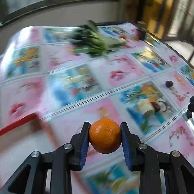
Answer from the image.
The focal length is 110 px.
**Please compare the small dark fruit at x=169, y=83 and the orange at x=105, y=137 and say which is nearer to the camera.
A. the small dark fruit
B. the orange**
B

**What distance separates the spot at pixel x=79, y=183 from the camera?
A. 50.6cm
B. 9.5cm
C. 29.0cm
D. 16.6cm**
D

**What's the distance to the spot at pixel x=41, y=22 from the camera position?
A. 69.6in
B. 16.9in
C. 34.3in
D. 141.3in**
C

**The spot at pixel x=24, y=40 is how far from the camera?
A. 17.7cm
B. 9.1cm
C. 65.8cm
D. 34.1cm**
D

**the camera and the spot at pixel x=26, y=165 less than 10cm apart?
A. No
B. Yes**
B

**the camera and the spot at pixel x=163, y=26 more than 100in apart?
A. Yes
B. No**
B

